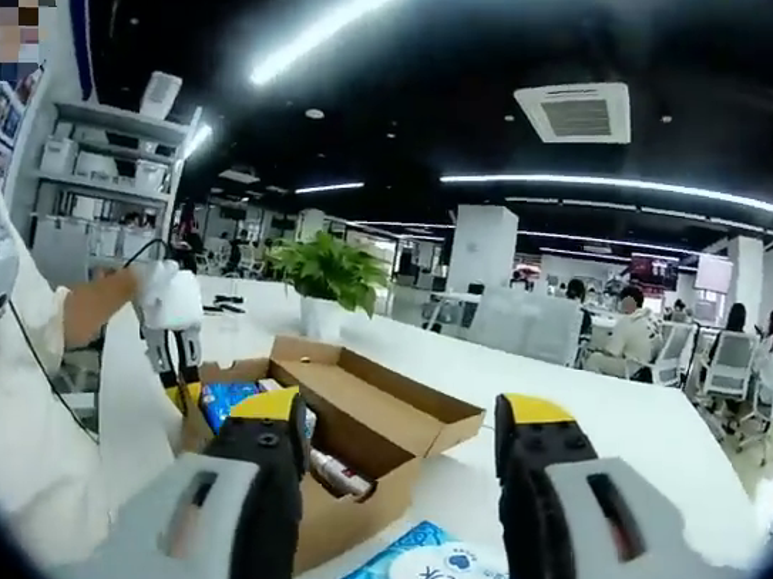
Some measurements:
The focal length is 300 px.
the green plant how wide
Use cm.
About 18.4 cm.
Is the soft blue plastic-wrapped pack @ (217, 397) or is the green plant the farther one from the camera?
The green plant.
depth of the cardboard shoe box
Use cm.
About 32.0 cm.
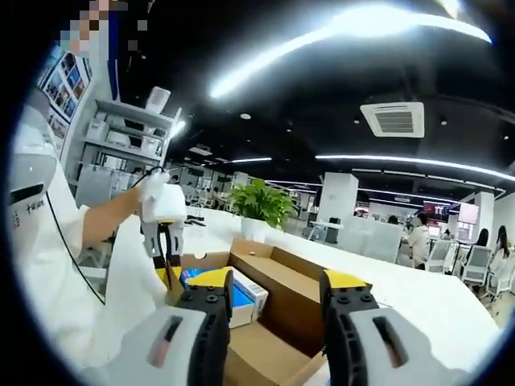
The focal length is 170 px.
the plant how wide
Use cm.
About 17.1 cm.
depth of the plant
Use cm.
About 81.5 cm.
